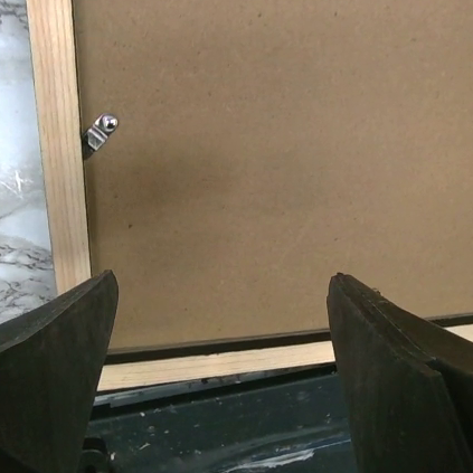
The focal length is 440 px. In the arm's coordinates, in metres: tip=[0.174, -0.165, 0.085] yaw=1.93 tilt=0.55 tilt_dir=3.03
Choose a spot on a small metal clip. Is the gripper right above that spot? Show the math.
Small metal clip: at (104, 124)
Where the gripper would land: (190, 215)
Offset right in the image ≈ -0.035 m
Offset up in the image ≈ 0.045 m
Image right, in the arm's axes = (cos(yaw), sin(yaw)) = (cos(1.93), sin(1.93)) = (-0.352, 0.936)
Image up, in the arm's axes = (-sin(yaw), cos(yaw)) = (-0.936, -0.352)
Move = offset right × image right + offset up × image up = -0.035 × (-0.352, 0.936) + 0.045 × (-0.936, -0.352) = (-0.030, -0.049) m
New position = tip + move = (0.174, -0.165) + (-0.030, -0.049) = (0.144, -0.214) m
Distance to move = √((-0.030)² + (-0.049)²) = 0.057 m
Lined up (within 0.02 m)? 0.057 ≥ 0.02, so no
